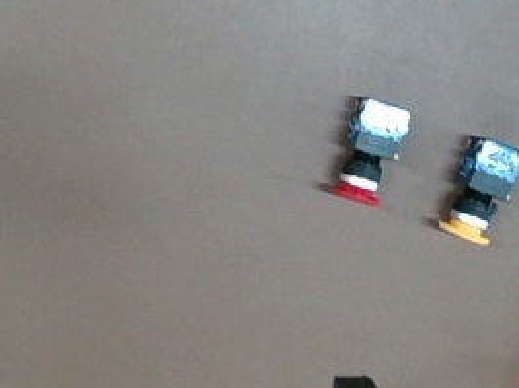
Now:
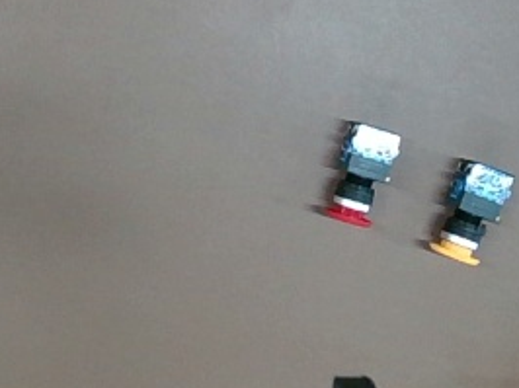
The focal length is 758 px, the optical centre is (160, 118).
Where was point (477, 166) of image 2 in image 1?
[487, 144]
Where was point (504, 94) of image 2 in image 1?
[516, 69]
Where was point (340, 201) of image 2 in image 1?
[347, 179]
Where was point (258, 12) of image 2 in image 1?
out of view
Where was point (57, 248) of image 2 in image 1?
[58, 226]
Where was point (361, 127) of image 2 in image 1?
[369, 103]
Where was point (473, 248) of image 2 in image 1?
[482, 227]
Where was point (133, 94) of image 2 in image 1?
[136, 69]
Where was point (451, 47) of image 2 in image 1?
[463, 21]
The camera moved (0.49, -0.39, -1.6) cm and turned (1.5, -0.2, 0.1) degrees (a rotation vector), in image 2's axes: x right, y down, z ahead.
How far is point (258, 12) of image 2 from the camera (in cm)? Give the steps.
Match in image 1: out of view, so can't triangulate
Depth ≈ 59.0 cm
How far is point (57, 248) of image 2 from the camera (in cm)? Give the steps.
Match in image 1: (58, 226)
Lens distortion: small
With the camera's turn undone = (58, 226) rotated by (-1.5, 0.2, -0.1) degrees = (60, 246)
Shift in x = 60 - 57 = 3 px, too small to triangulate
Depth ≈ 60.5 cm
